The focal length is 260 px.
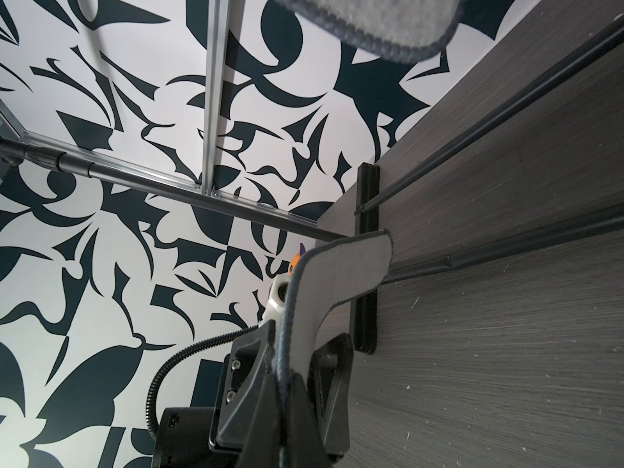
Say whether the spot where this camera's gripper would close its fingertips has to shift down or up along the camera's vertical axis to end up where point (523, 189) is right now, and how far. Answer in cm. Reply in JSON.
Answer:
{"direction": "up", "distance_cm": 9.8}

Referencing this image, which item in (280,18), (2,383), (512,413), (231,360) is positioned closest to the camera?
(231,360)

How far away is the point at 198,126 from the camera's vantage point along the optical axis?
0.624 metres

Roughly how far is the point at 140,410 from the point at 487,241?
803 millimetres

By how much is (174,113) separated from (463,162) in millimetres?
601

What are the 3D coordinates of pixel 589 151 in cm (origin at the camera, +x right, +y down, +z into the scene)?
(26.1, -7.3, 27.9)

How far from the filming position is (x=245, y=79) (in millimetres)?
517

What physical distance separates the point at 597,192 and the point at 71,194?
3.471ft

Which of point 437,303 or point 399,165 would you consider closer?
point 437,303

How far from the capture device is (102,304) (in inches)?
25.42

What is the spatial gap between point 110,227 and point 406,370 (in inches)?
32.42

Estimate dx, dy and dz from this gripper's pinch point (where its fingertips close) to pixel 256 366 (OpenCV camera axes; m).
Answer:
(-0.026, 0.026, 0.066)

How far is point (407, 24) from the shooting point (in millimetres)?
105

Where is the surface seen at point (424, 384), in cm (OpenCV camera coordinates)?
(15.3, 19.4, 37.8)

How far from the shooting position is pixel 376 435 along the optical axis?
0.435 metres

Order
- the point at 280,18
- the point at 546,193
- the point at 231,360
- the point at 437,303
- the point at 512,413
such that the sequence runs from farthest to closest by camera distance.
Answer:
1. the point at 280,18
2. the point at 437,303
3. the point at 546,193
4. the point at 512,413
5. the point at 231,360

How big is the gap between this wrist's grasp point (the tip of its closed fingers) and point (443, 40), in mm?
137

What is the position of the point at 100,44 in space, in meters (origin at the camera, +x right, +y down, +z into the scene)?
(-0.404, -0.337, 0.462)

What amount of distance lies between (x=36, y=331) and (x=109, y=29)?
25.91 inches

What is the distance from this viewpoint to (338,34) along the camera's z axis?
10.0cm

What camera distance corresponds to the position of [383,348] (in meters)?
0.469

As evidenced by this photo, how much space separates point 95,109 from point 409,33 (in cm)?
78.0

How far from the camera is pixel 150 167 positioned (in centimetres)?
77.7

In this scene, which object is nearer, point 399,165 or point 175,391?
point 399,165

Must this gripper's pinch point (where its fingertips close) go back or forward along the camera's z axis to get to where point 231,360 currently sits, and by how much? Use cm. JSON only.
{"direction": "forward", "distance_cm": 11.1}

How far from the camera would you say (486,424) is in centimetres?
29.7
